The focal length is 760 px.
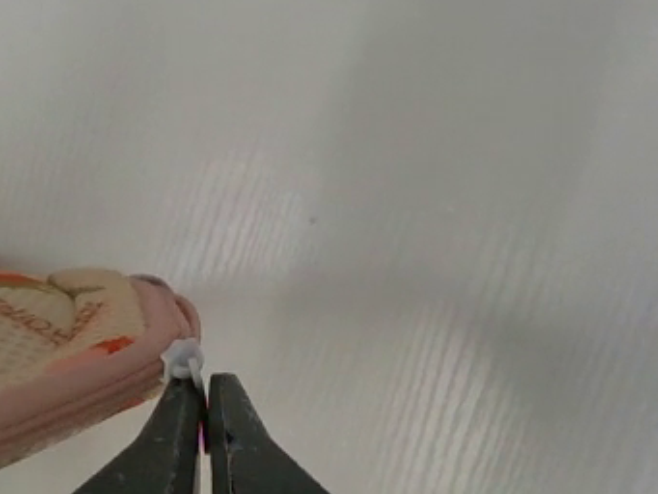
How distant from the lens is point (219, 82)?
27.9cm

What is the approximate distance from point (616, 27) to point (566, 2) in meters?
0.016

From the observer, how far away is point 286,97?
0.269m

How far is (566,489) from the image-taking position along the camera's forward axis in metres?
0.233

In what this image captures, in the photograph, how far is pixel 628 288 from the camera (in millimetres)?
228

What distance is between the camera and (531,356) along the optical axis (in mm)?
237

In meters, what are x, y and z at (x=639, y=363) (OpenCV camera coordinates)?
(0.088, 0.034, 0.226)

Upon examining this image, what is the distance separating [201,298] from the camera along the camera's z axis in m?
0.282

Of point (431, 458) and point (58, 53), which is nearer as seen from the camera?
point (431, 458)

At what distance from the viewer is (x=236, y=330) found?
276mm

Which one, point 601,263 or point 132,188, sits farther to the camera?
point 132,188

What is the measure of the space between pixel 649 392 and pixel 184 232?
0.164m

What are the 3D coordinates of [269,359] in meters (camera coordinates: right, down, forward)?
(-0.022, 0.041, 0.271)

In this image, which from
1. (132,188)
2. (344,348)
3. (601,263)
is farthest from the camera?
(132,188)

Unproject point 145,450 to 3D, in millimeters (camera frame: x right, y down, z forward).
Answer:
(-25, 28, 99)

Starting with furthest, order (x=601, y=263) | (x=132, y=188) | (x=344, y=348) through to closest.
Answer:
1. (x=132, y=188)
2. (x=344, y=348)
3. (x=601, y=263)

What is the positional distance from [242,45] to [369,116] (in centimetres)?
5.7

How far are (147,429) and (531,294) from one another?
0.156 m

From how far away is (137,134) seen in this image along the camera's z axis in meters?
0.293

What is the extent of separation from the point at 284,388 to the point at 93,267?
96mm

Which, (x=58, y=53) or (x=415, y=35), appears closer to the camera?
(x=415, y=35)

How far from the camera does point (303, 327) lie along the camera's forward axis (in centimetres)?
26.6

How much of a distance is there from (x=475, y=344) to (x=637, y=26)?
102 millimetres
